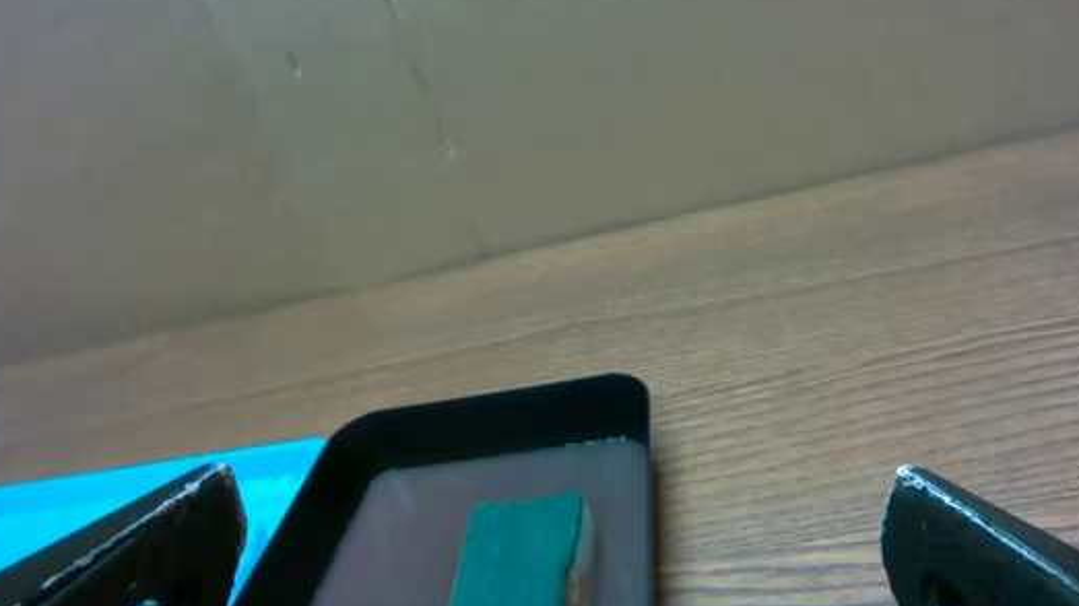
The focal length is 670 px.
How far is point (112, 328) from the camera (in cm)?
74.1
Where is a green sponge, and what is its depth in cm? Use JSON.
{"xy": [527, 557], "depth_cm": 28.9}
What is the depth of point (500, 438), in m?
0.38
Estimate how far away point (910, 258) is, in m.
0.45
